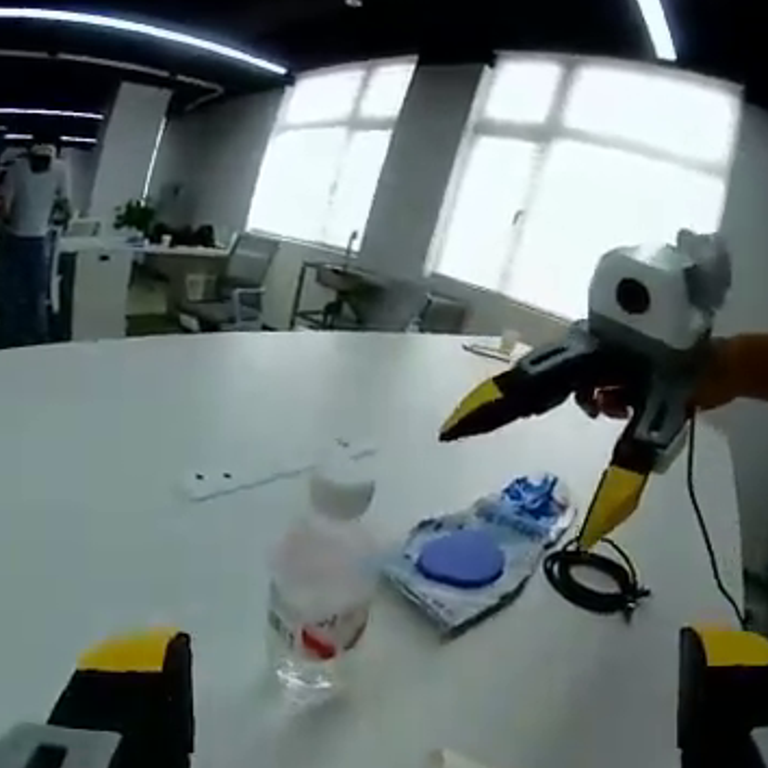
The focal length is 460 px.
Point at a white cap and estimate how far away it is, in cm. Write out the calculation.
Location: (343, 482)
Endpoints: (311, 488), (374, 488)
Size in pixels = 374 − 311 = 63 px
Physical size ≈ 3.0 cm
Depth = focal length × physical size ÷ size in pixels = 460 × 3.0 ÷ 63 = 21.9 cm
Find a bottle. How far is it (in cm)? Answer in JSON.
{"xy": [324, 569], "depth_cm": 22.0}
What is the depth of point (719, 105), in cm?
173.3
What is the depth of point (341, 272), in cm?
302.3
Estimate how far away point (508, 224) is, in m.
2.682
